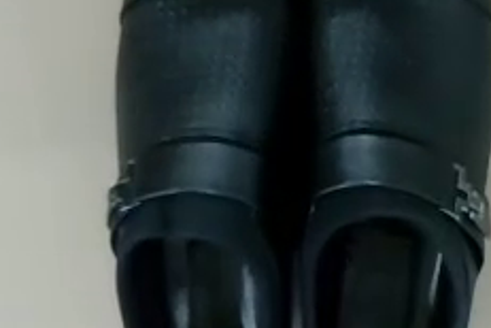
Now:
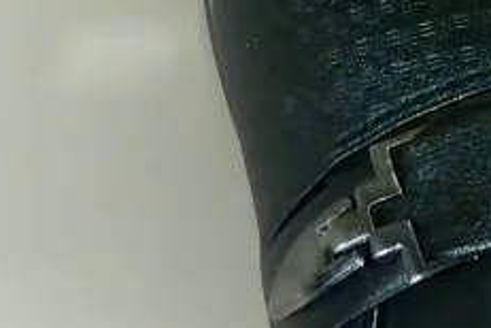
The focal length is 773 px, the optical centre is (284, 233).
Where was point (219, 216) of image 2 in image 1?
hidden
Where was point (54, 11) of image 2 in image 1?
[58, 94]
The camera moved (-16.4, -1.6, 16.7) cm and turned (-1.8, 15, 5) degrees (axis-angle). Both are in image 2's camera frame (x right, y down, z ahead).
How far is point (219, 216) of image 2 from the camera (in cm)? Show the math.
In image 1: hidden, so can't triangulate
Depth ≈ 19.5 cm
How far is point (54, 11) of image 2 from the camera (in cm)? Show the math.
In image 1: (58, 94)
Lens distortion: too large to triangulate
Depth ≈ 17.1 cm
